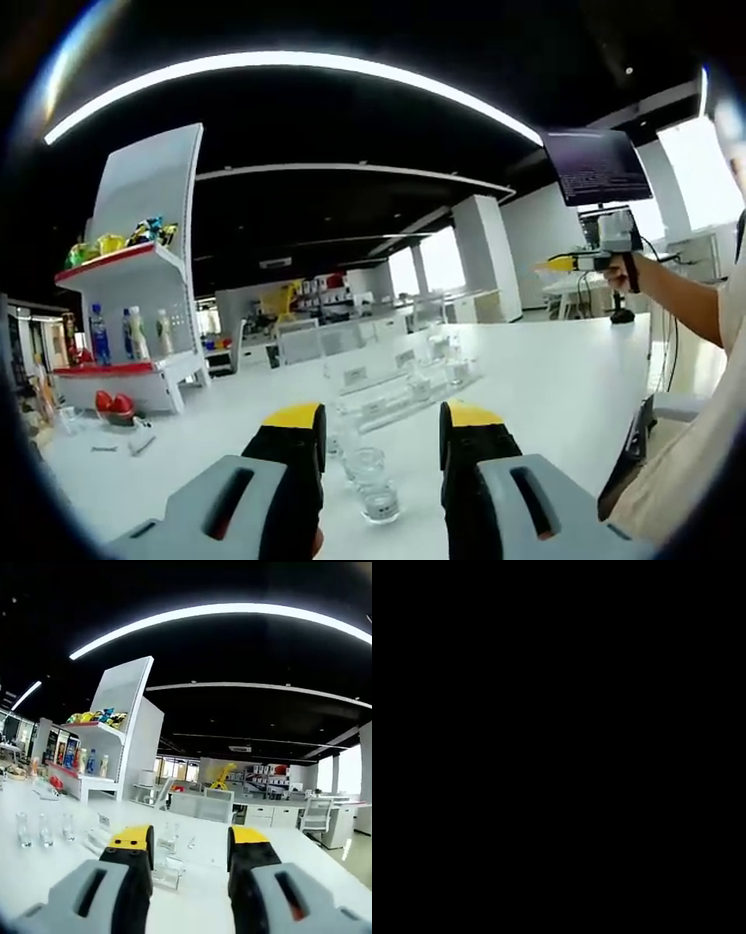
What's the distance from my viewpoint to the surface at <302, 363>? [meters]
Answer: 1.15m.
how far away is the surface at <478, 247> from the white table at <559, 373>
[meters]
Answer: 4.36m.
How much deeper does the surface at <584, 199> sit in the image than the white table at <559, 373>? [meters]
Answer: 0.26m.
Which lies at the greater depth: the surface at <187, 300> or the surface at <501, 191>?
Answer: The surface at <501, 191>.
